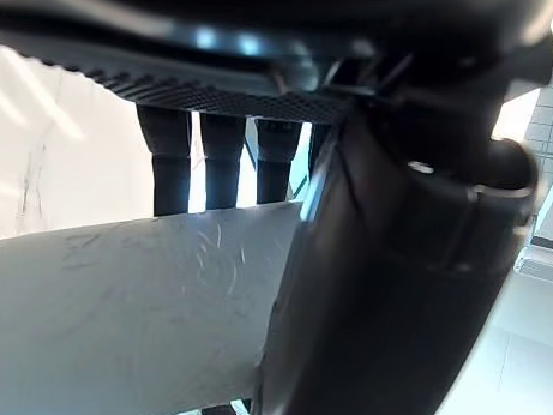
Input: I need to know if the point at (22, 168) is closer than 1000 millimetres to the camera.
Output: yes
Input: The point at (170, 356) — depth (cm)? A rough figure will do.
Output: 10
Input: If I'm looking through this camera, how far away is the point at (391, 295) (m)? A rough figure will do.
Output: 0.05
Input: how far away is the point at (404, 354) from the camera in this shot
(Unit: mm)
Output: 56
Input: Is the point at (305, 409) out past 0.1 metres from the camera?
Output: no
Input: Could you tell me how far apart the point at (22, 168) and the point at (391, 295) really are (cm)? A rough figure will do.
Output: 91
